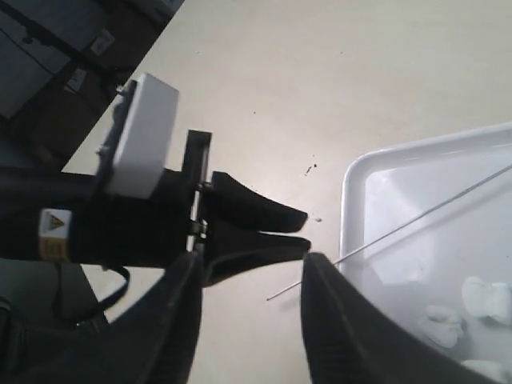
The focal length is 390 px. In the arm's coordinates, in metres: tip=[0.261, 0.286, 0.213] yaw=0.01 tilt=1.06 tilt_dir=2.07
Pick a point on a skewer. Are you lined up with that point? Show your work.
Skewer: at (424, 214)
Spot straight below the gripper: (457, 351)
Gap right in the image ~ -0.002 m
Gap up in the image ~ 0.105 m
Image right, in the arm's axes = (cos(yaw), sin(yaw)) = (cos(0.01), sin(0.01)) = (1.000, 0.010)
Image up, in the arm's axes = (-sin(yaw), cos(yaw)) = (-0.010, 1.000)
Move = gap right * image right + gap up * image up = -0.002 * (1.000, 0.010) + 0.105 * (-0.010, 1.000) = (-0.003, 0.105) m
Target = tip + move = (0.261, 0.286) + (-0.003, 0.105) = (0.258, 0.391) m
Length of the move = sqrt((-0.003)**2 + 0.105**2) = 0.105 m
Lined up (within 0.02 m)? 0.105 >= 0.02, so no
